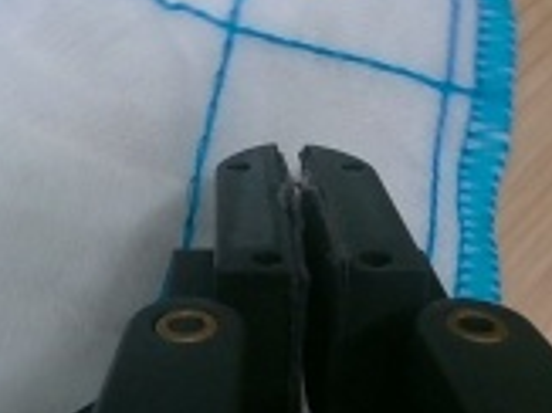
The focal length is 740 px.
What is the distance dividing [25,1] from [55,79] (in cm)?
1.8

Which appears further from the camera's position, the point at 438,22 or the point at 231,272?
the point at 438,22

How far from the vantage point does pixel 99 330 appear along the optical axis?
10.6cm

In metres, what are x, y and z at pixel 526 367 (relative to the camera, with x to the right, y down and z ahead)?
(0.022, 0.014, 0.067)

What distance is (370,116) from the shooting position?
12.8 cm

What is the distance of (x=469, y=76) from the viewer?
5.29 inches

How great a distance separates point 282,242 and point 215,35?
0.06m

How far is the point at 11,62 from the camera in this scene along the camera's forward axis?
12.2 centimetres

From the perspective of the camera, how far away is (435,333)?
72 mm

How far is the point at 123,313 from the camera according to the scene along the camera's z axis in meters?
0.11

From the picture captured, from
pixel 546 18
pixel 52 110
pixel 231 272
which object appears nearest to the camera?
pixel 231 272

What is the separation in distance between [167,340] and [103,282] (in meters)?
0.04

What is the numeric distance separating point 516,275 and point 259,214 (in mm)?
53

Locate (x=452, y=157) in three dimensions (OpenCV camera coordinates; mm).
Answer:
(30, -8, 127)

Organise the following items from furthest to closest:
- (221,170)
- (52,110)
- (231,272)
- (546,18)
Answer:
(546,18) → (52,110) → (221,170) → (231,272)

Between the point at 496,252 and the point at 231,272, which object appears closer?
the point at 231,272

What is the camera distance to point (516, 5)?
0.14 meters

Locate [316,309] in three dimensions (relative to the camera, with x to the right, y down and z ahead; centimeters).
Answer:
(0.4, 1.2, 8.4)

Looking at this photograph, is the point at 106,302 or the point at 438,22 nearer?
the point at 106,302

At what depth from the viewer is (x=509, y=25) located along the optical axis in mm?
140

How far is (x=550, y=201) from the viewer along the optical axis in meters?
0.13
